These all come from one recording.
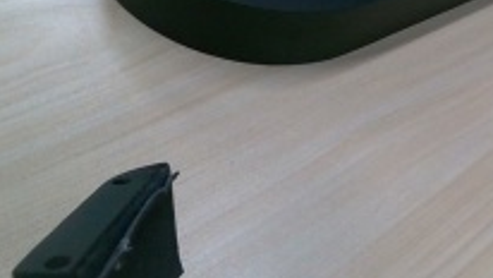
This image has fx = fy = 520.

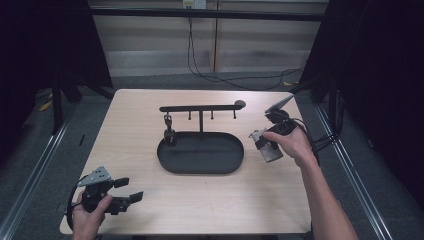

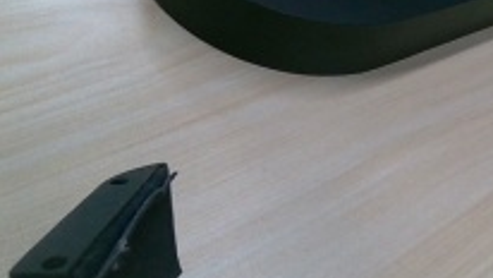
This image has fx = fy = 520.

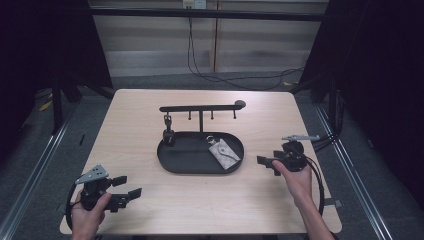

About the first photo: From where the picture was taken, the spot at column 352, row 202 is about 7.4 inches away.
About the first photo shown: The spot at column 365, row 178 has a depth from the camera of 7.7 inches.
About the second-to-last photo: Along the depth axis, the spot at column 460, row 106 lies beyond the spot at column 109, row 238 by 6.2 inches.
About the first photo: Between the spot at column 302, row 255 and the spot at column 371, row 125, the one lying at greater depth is the spot at column 371, row 125.
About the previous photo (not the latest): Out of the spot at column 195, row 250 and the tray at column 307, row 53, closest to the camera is the spot at column 195, row 250.
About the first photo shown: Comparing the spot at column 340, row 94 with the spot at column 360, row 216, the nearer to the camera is the spot at column 360, row 216.
